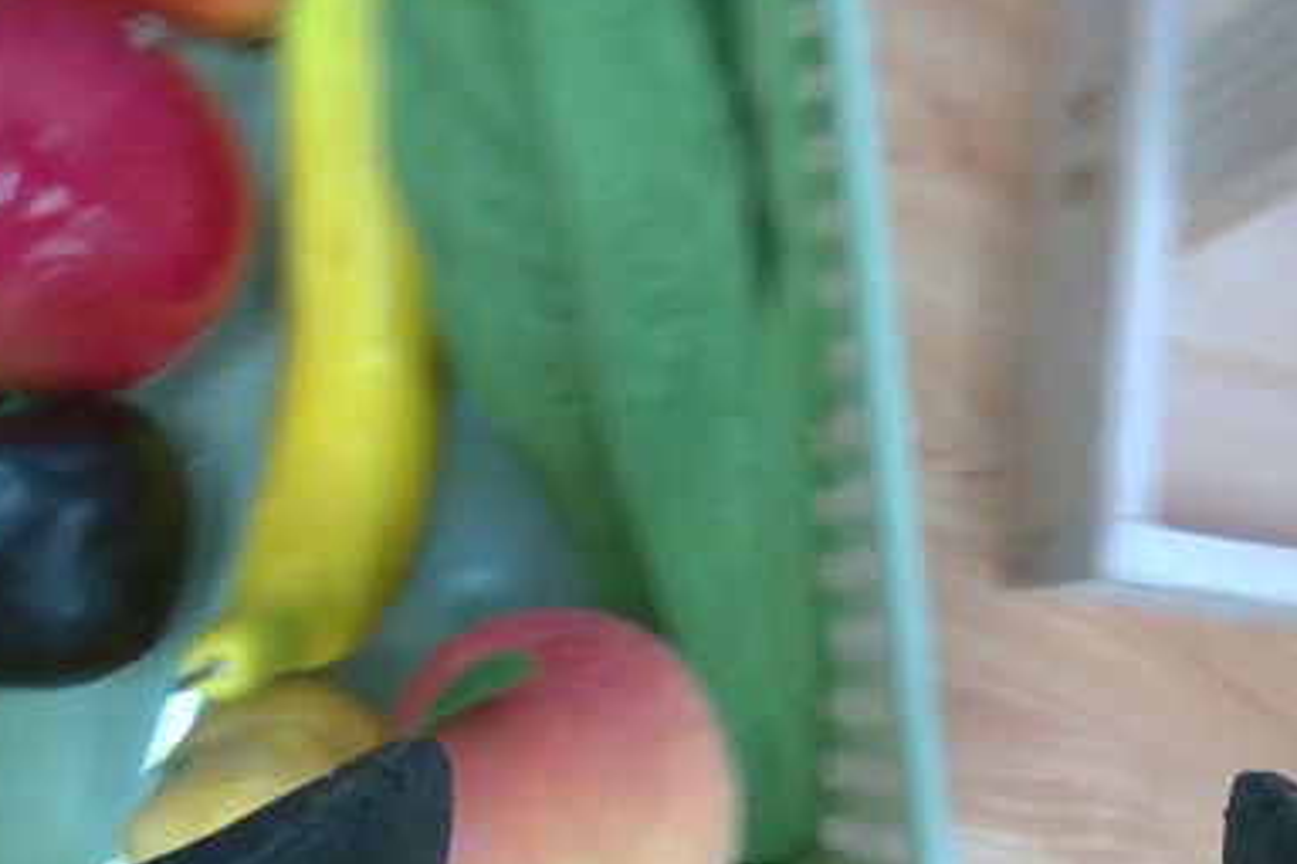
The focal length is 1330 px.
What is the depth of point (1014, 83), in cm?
38.0
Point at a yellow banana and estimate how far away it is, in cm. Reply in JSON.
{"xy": [353, 445], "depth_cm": 27.6}
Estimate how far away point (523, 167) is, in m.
0.25
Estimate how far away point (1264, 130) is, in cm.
30.4
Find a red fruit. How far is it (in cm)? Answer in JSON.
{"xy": [22, 184], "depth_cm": 23.1}
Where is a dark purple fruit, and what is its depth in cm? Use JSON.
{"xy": [15, 537], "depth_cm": 24.2}
